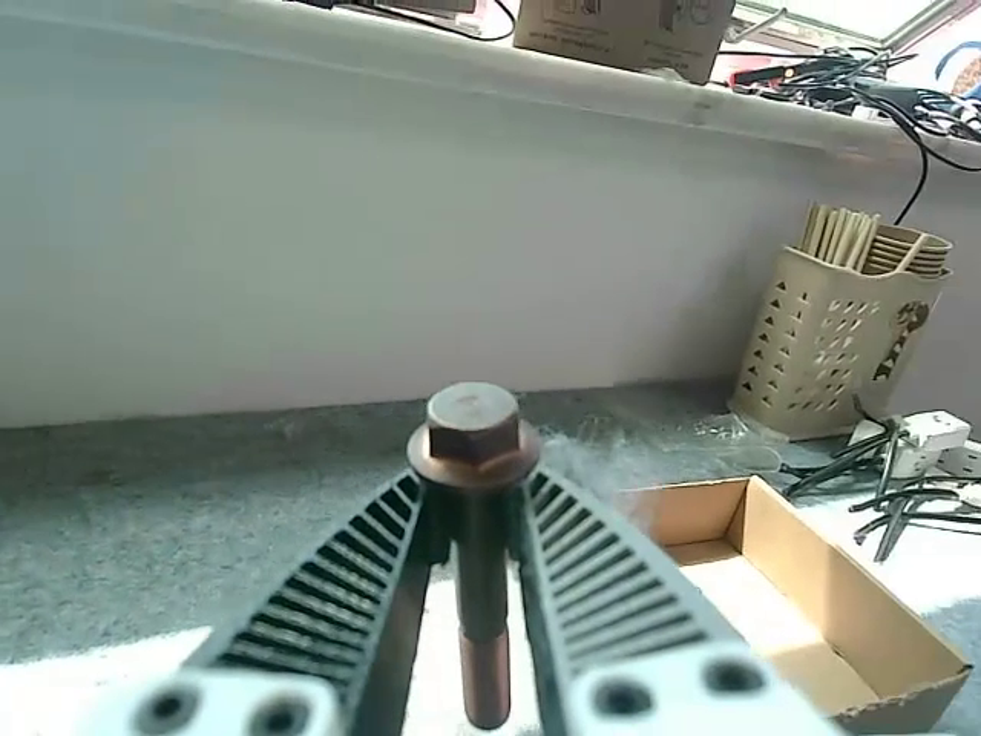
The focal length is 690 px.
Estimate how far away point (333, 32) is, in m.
0.387
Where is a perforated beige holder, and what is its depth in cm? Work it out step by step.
Location: (836, 322)
Endpoints: (800, 437), (860, 274)
Size in the image = √((860 − 800)² + (437 − 274)²) = 174 px
True size ≈ 14.4 cm
Distance = focal length × true size ÷ size in the image = 690 × 14.4 ÷ 174 = 57.1 cm
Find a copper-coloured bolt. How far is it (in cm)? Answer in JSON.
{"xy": [477, 537], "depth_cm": 11.4}
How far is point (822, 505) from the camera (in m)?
0.503
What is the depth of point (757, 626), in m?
0.383
